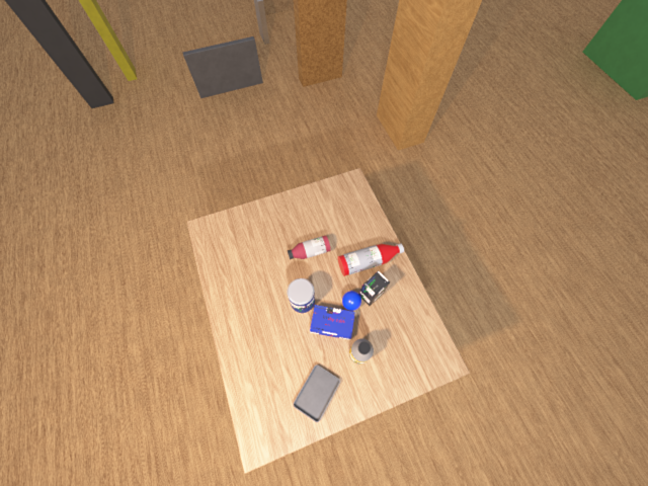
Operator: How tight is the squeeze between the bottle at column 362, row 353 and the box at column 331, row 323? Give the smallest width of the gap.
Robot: about 1.5 centimetres
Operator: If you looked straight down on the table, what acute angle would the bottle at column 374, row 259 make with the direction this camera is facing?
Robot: about 71°
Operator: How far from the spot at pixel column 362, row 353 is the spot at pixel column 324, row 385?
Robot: about 16.8 centimetres
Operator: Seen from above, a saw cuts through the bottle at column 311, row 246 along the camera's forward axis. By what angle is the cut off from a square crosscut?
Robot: about 19°
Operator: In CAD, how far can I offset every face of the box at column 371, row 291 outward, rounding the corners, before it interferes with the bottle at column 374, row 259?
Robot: about 3.7 centimetres
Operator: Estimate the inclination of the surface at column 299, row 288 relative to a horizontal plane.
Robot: about 0°
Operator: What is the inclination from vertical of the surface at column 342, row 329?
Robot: about 90°
